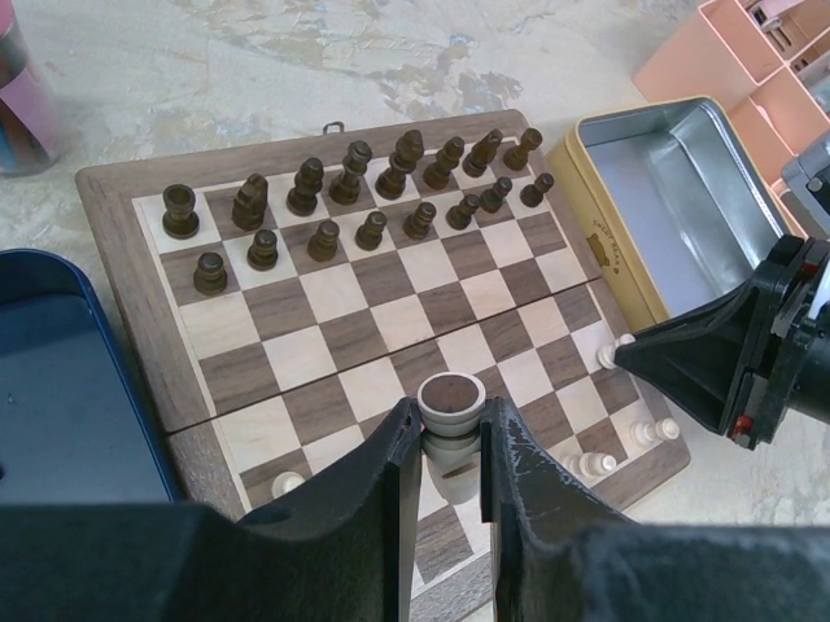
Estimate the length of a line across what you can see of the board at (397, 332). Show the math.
Physical size ≈ 28.6 cm
Edge pixels: (144, 368), (613, 302)
Apparent size = sqrt((613 - 144)^2 + (368 - 302)^2) = 474 px
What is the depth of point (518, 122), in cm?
41.6
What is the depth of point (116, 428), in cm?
26.6
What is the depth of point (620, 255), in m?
0.393
